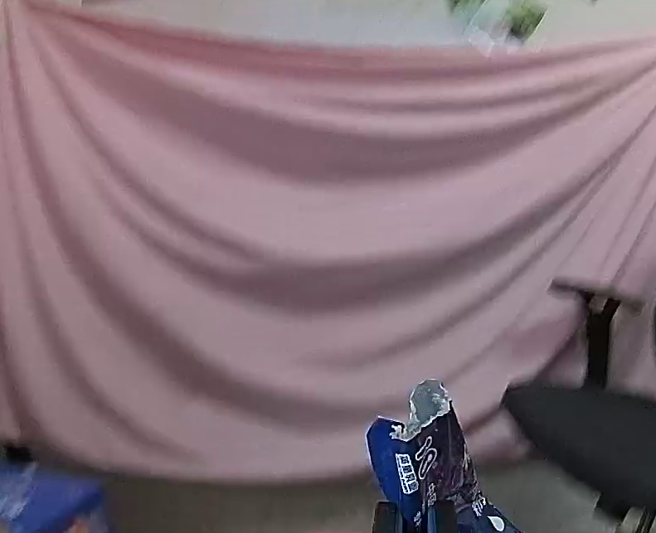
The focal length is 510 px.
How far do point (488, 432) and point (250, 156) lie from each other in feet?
2.651

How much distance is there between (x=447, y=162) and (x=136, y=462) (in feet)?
3.135

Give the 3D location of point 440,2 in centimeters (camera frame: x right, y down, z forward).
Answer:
(24.2, -66.6, 111.9)

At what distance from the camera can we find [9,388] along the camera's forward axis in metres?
0.985

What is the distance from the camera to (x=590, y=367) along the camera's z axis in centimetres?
98.3

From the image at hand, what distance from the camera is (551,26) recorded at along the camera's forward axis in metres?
1.122

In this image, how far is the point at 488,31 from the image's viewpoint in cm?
112.1

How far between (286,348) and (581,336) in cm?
65.7

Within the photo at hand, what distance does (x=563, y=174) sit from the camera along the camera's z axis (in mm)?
1077

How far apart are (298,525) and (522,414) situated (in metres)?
0.666

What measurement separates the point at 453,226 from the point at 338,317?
1.020 feet

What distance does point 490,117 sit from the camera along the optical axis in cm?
107.5

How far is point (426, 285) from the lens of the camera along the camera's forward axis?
42.45 inches

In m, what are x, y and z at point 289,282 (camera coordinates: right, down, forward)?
(-0.079, 0.031, 1.059)

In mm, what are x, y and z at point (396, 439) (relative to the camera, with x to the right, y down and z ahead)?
(16, 40, 113)

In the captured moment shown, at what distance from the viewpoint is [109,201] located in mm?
1032

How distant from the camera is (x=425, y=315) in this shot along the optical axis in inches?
42.49

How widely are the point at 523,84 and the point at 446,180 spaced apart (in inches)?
12.02
